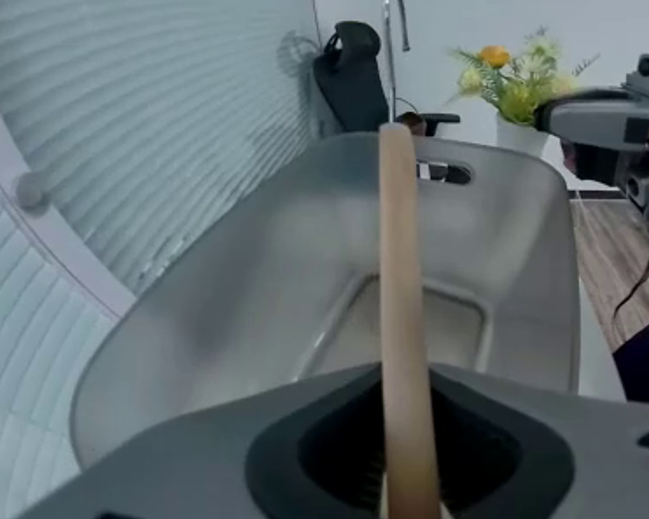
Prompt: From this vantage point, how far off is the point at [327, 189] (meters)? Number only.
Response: 0.310

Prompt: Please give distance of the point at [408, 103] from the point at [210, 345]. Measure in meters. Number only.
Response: 1.352

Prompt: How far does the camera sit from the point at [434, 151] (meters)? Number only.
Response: 0.234

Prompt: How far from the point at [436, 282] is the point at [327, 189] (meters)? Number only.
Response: 0.188

